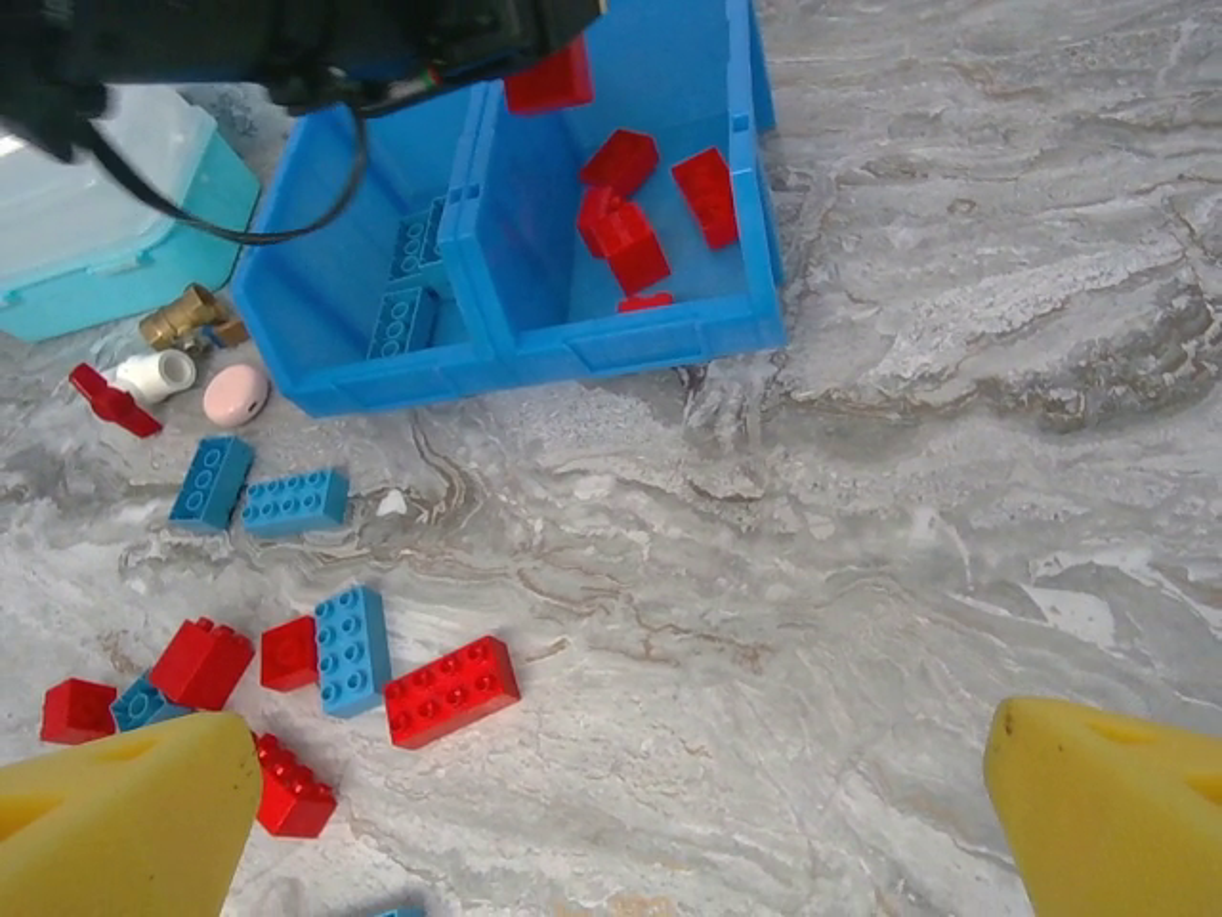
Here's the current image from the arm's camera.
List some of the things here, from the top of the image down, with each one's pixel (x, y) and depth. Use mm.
- blue plastic bin: [459, 266], 386 mm
- blue toy brick: [407, 319], 500 mm
- brass fitting: [167, 327], 586 mm
- white plastic pipe fitting: [151, 379], 555 mm
- pink round object: [237, 394], 534 mm
- blue toy brick: [207, 499], 492 mm
- blue toy brick: [317, 499], 453 mm
- blue toy brick: [350, 635], 400 mm

